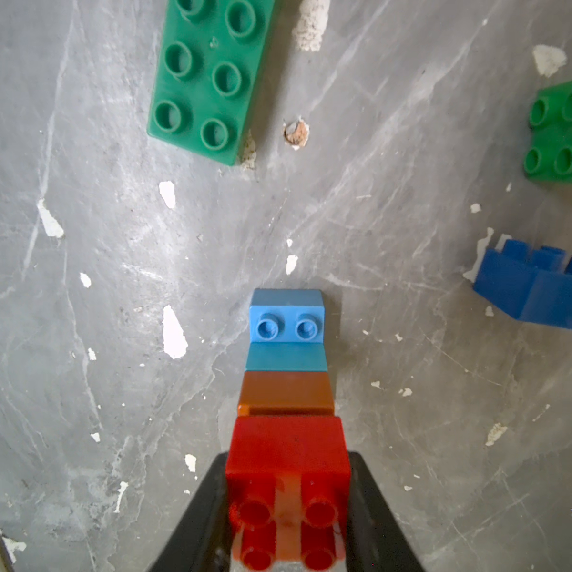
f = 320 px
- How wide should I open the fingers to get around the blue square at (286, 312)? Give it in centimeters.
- 2.2 cm.
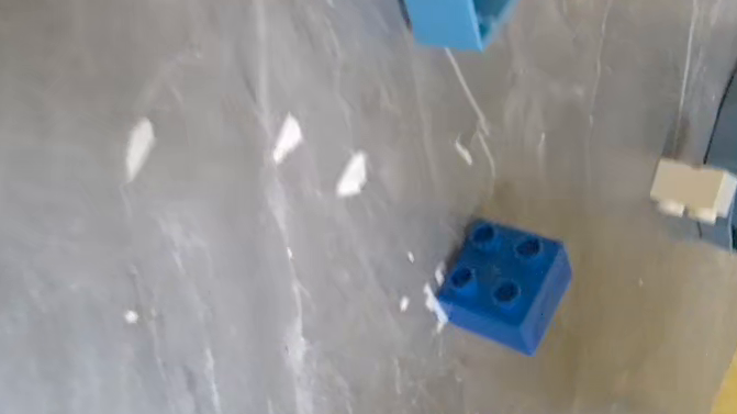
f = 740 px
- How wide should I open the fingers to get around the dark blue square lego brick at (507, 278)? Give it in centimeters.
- 3.6 cm.
